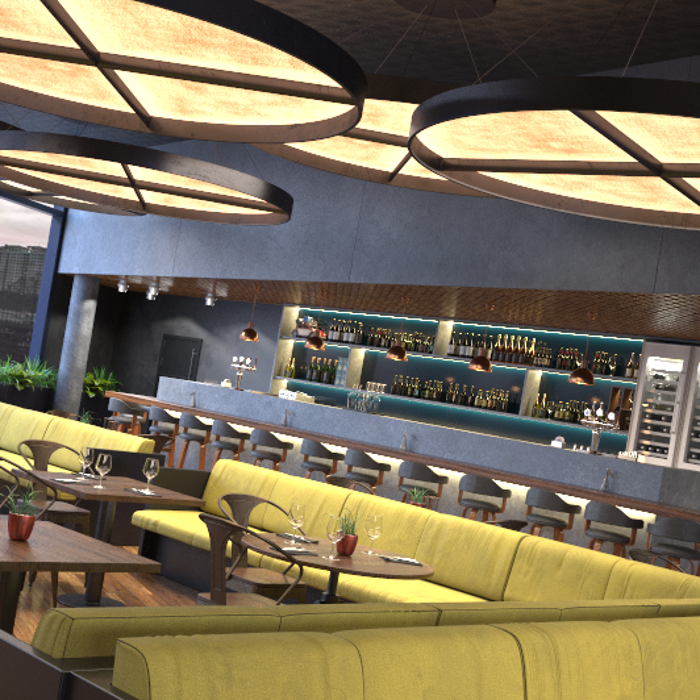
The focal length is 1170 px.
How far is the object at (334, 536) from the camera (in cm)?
581.7
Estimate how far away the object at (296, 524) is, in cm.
614.6
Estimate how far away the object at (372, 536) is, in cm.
623.6
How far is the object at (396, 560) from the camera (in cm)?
612.8
